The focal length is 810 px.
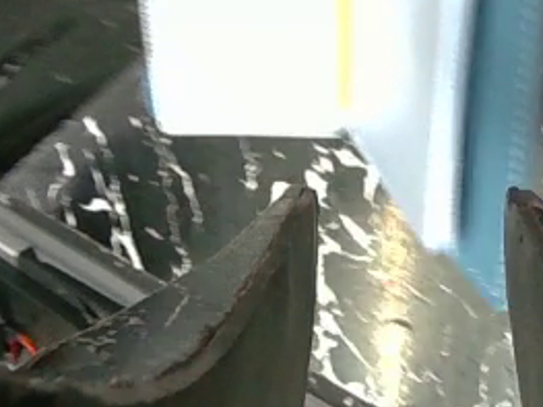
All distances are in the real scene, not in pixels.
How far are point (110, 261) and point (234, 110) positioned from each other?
0.185 meters

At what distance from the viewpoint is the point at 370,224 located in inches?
10.51

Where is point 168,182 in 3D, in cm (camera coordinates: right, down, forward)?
(-4.0, -0.9, 34.0)

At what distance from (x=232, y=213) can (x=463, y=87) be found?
6.79 inches

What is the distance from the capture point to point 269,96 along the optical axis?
0.234 meters

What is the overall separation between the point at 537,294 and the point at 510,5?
0.059m

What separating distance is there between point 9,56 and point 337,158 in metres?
0.102

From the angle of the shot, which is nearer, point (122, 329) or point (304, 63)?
point (122, 329)

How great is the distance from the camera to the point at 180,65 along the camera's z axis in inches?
9.10

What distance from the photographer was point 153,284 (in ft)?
1.270

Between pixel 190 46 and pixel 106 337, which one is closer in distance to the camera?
pixel 106 337

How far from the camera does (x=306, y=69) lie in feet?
0.743

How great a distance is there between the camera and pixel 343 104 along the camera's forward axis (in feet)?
0.752

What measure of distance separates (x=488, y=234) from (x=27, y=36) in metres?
0.124

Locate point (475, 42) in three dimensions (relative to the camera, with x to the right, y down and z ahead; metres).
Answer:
(0.039, -0.031, 0.151)

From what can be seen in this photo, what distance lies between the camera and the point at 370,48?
0.668ft

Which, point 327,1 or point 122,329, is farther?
point 327,1

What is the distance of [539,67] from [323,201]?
141 mm

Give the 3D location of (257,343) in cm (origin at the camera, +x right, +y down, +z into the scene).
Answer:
(-0.1, 1.6, 9.8)

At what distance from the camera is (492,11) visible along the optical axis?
144 millimetres

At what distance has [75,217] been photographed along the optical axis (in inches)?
16.11
